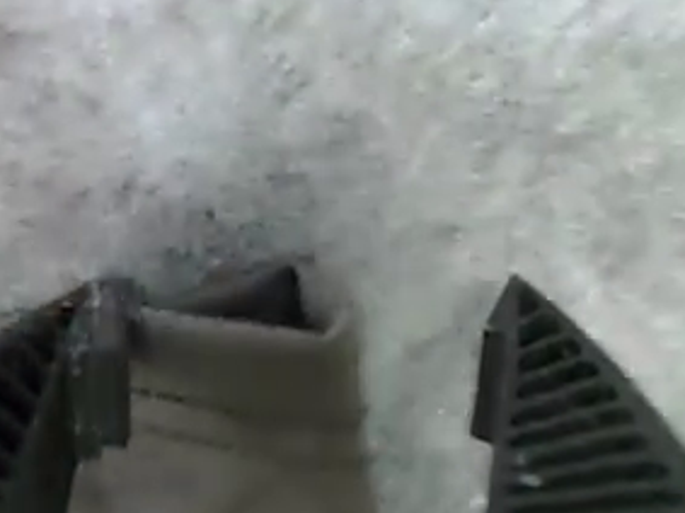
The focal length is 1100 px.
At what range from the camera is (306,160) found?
12.4cm

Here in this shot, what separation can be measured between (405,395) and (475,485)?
1.8 centimetres

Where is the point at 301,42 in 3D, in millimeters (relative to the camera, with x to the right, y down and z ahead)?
(-4, -23, 116)

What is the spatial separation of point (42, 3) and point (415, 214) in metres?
0.05

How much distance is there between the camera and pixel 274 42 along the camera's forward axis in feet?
0.38

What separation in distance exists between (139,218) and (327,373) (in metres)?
0.03

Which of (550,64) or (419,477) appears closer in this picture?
(550,64)

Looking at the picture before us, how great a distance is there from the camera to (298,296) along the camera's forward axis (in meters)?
0.13

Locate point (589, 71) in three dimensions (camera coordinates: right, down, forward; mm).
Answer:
(26, -20, 123)

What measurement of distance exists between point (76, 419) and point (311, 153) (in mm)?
38

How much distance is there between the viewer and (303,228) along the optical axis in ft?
0.42

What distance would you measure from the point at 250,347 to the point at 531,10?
0.05m

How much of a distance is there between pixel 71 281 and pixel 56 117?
0.02 m

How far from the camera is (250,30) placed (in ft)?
0.38

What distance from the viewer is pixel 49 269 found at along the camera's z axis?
12.6 centimetres

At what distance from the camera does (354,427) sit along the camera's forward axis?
140 mm

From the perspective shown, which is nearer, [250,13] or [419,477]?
[250,13]

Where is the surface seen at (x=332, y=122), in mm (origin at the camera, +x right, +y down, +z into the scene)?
(-1, -15, 121)

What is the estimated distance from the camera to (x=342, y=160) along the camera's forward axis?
0.12 m

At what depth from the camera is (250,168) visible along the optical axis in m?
0.12
